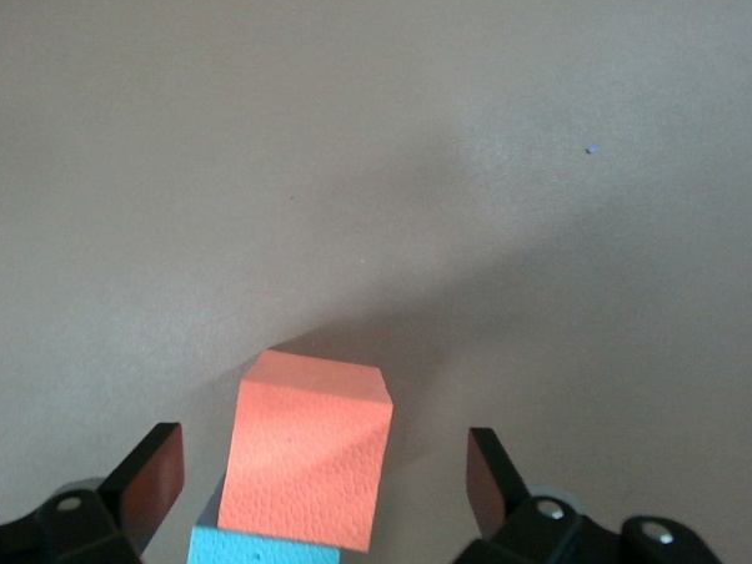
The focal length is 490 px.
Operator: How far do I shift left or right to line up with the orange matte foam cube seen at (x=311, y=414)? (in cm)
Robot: 0.7 centimeters left
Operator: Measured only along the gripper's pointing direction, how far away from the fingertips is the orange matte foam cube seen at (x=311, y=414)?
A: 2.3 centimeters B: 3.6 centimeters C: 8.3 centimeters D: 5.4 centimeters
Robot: A
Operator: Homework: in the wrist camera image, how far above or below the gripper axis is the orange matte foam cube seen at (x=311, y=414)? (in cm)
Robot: 0.4 centimeters up
